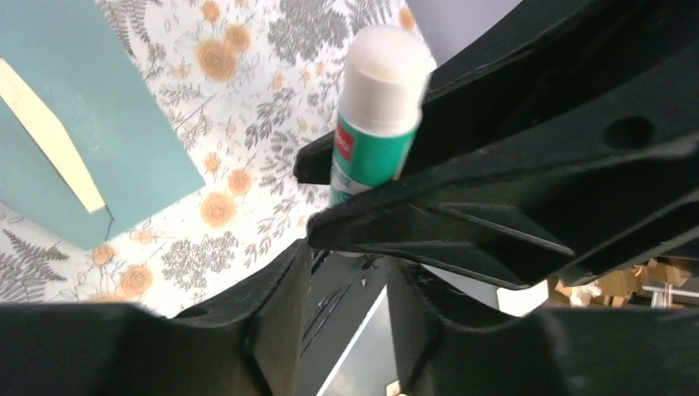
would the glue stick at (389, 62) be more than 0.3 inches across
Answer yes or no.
yes
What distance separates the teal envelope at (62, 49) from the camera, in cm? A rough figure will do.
roughly 31 centimetres
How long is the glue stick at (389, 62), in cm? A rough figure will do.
roughly 4 centimetres
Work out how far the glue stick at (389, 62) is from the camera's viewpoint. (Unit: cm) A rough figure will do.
roughly 7 centimetres
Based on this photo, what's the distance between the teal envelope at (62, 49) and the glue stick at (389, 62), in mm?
roughly 379 millimetres
